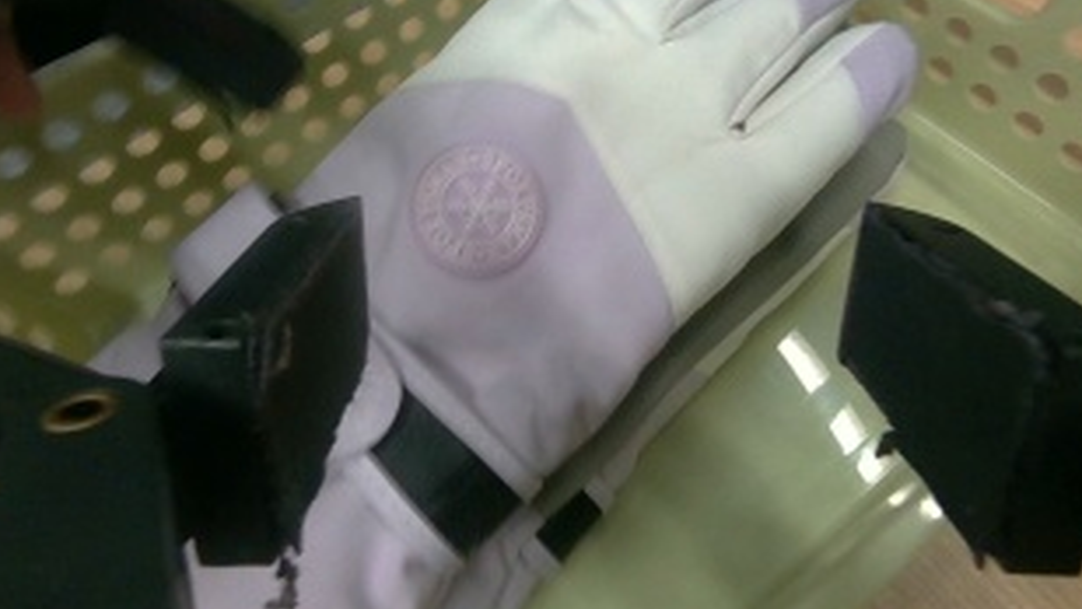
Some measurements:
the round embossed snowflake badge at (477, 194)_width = 3 centimeters
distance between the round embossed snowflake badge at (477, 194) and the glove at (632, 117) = 4 centimeters
